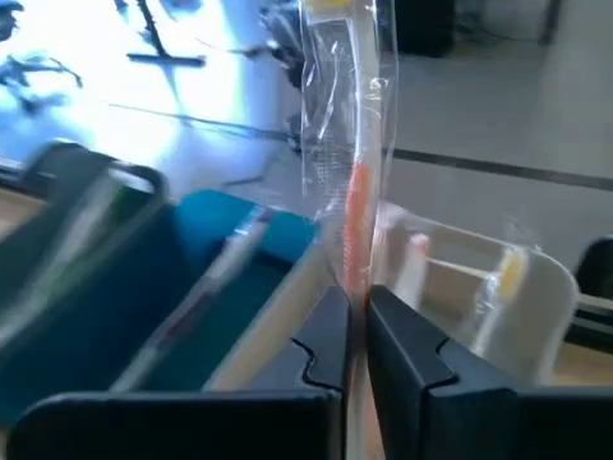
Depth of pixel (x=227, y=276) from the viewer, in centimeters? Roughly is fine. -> 28cm
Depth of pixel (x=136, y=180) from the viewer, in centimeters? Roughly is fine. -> 35cm
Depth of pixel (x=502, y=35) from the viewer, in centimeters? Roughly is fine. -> 256cm
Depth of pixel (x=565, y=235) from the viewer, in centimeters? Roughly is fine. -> 136cm
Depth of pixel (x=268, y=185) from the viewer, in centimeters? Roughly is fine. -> 180cm
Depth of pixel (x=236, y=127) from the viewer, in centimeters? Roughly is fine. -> 218cm
